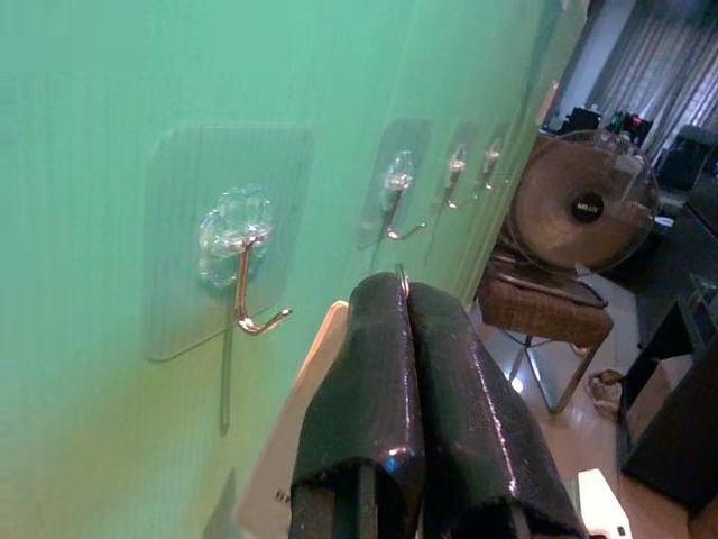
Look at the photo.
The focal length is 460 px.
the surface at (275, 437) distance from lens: 5in
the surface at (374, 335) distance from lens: 3in
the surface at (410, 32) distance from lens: 6in
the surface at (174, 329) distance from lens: 5in
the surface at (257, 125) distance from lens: 4in
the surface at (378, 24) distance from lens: 6in
